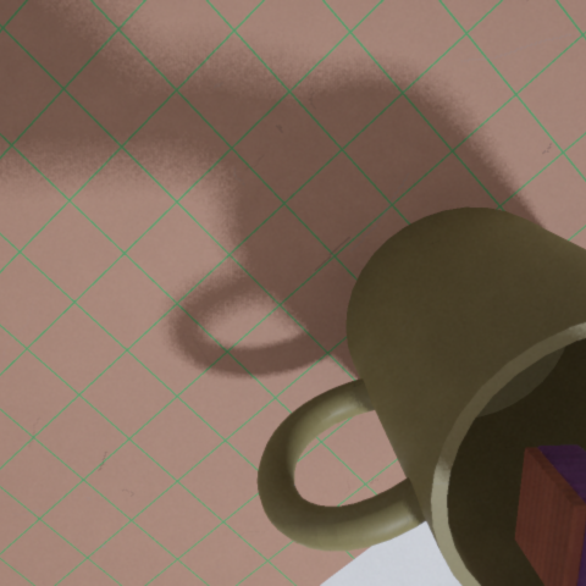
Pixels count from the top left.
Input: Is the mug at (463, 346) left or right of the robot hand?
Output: Right
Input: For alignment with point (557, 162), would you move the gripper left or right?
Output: Right
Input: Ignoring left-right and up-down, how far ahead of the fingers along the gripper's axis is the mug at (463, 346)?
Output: 1.7 centimetres
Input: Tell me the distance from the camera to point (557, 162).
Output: 20.8 centimetres
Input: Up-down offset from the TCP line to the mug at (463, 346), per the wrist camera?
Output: 2.5 centimetres up
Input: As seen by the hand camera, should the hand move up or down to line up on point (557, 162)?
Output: Up
